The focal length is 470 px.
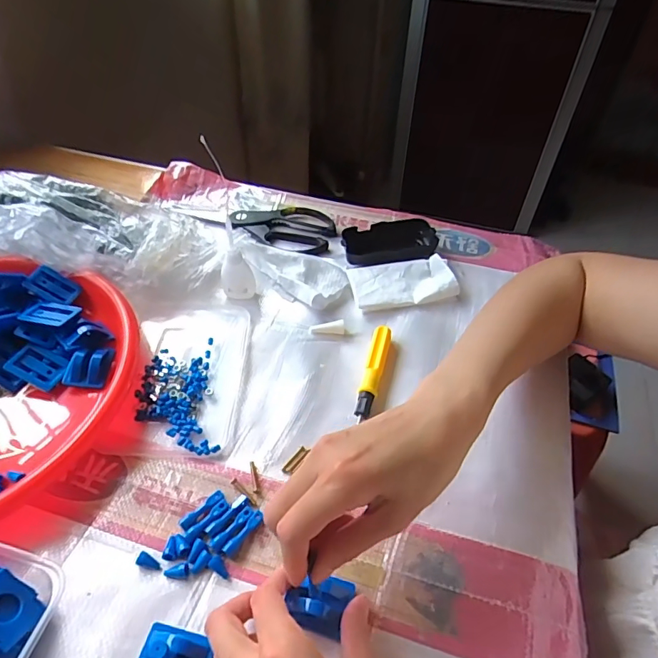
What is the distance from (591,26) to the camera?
6.313 feet

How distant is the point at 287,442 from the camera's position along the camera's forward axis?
40.1 cm

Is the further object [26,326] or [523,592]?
[26,326]

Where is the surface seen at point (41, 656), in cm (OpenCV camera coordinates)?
(-17.9, 20.3, 29.5)

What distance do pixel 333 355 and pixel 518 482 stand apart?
0.20m

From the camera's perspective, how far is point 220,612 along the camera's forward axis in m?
0.28

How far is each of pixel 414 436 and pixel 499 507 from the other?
0.457ft

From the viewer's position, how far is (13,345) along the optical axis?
1.423 feet

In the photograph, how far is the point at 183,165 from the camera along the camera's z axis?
26.51 inches

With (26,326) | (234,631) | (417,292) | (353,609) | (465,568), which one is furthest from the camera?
(417,292)

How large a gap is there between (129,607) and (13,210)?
0.35 meters

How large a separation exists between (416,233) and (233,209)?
0.797 ft

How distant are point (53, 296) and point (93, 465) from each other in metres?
0.19

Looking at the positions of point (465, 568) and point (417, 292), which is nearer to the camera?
point (465, 568)

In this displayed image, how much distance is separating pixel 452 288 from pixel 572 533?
0.26 m

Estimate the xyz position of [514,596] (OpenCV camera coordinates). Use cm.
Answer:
(12.6, 18.1, 32.1)

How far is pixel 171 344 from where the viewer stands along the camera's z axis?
46.4 centimetres

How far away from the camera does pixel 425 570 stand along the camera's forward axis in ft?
1.09

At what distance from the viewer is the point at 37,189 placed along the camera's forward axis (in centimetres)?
52.5

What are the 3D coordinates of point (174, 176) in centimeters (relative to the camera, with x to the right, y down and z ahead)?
(-21.6, -21.3, 66.3)

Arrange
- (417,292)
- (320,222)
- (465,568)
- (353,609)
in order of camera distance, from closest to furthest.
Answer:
(353,609), (465,568), (417,292), (320,222)

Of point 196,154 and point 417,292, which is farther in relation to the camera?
point 196,154

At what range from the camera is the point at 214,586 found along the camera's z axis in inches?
12.84
